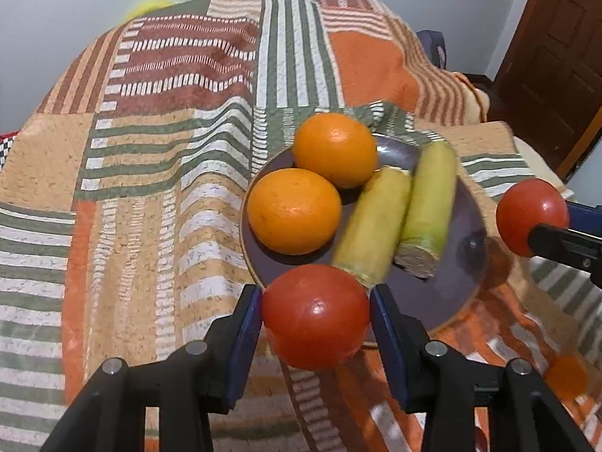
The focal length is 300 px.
Would a 9 centimetres slot accommodate the red tomato at column 316, row 309 widthwise?
yep
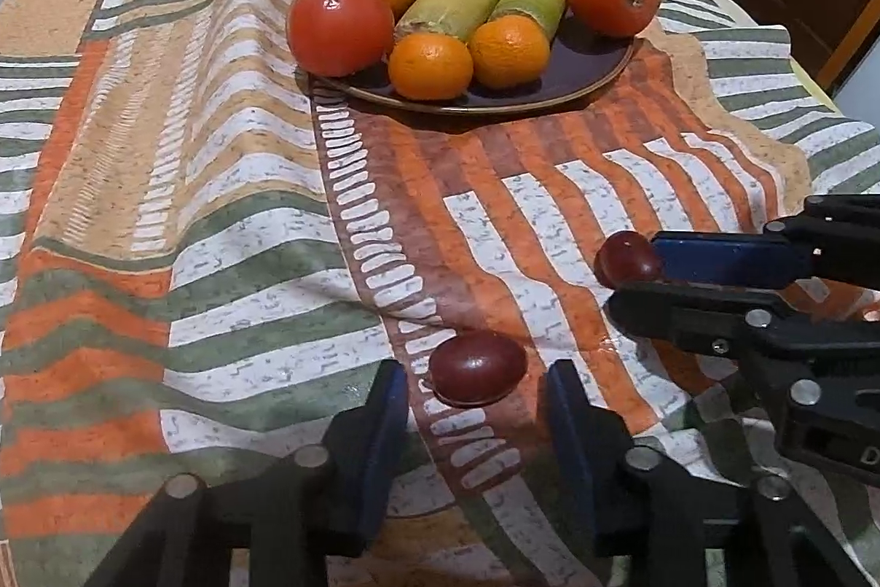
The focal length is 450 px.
Would a 1.5 centimetres slot accommodate the dark red grape-like fruit at column 476, row 369 widthwise?
nope
